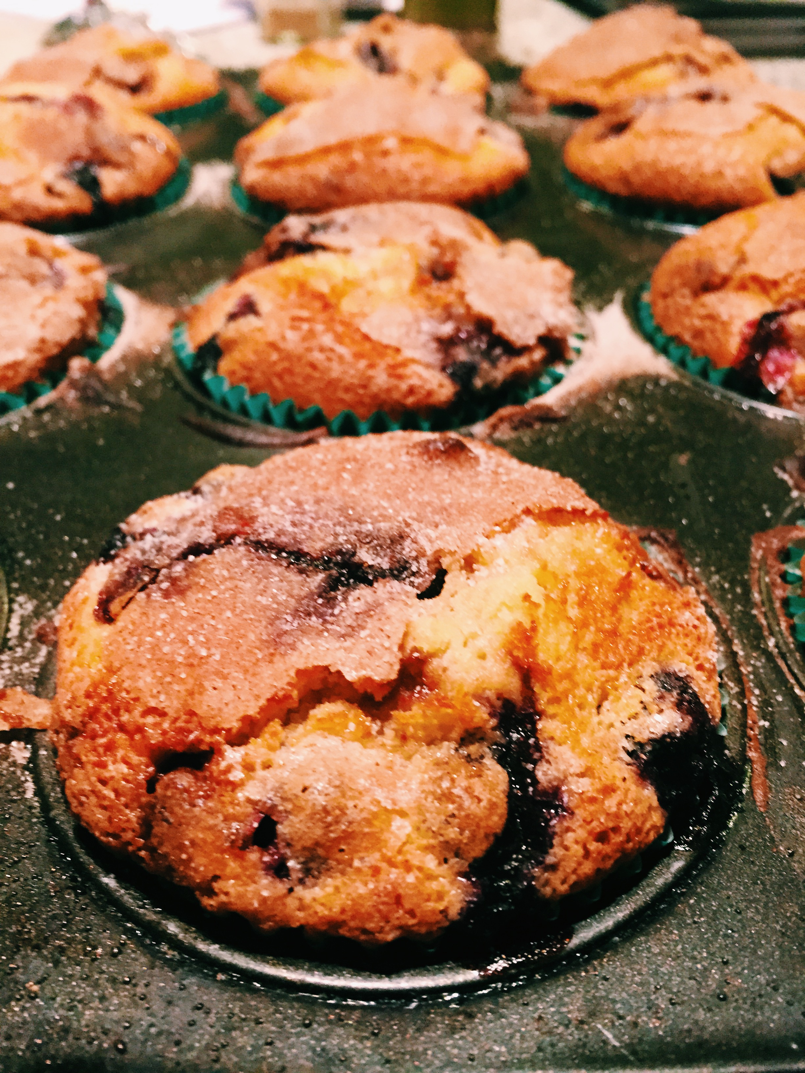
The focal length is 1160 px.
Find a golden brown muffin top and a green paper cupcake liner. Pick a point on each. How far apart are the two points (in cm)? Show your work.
Golden brown muffin top: pixel (387, 311), depth ≈ 20.2 cm
Green paper cupcake liner: pixel (347, 419), depth ≈ 20.0 cm
Difference across the image ≈ 2.0 cm
Depth difference = 20.2 - 20.0 = 0.2 cm
Distance = √(difference across the image² + depth difference²) = √(2.0² + 0.2²) = 2.0 cm
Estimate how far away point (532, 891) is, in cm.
14.0
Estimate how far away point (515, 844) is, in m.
0.14
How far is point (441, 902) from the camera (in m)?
0.14
